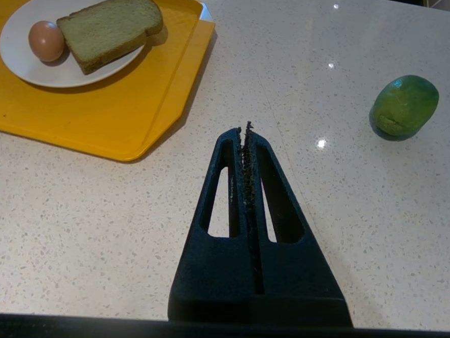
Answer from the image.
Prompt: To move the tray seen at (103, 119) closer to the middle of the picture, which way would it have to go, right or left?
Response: right

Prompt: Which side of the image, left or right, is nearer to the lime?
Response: right

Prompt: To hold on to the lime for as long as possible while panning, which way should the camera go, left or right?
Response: right

